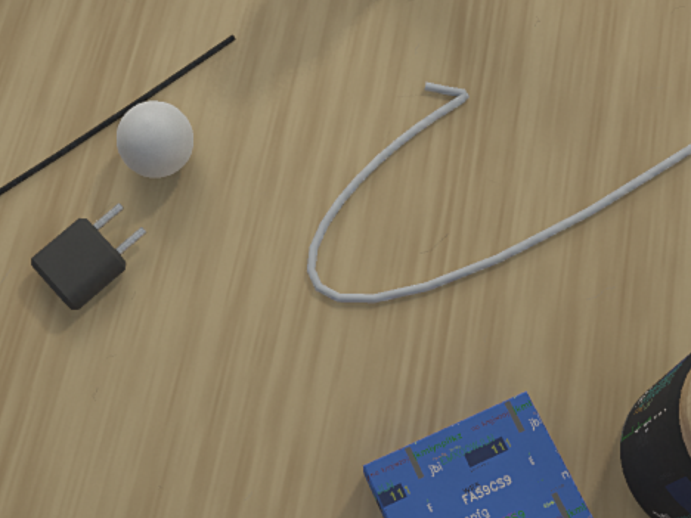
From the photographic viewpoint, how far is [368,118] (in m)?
0.56

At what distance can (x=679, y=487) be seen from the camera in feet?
1.36

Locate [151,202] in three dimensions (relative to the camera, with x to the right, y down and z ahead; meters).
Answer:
(-0.105, -0.030, 0.545)

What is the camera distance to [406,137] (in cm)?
54.9

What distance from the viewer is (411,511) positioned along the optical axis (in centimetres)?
46.0

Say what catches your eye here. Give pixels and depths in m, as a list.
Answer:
- plug [83, 260]: 0.517 m
- box [479, 499]: 0.461 m

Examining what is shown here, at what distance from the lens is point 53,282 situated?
513 mm

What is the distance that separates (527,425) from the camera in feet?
1.55

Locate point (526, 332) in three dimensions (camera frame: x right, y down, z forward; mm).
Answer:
(91, 37, 515)

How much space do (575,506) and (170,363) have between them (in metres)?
0.21

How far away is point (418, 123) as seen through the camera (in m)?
0.55

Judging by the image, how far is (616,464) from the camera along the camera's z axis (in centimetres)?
49.2
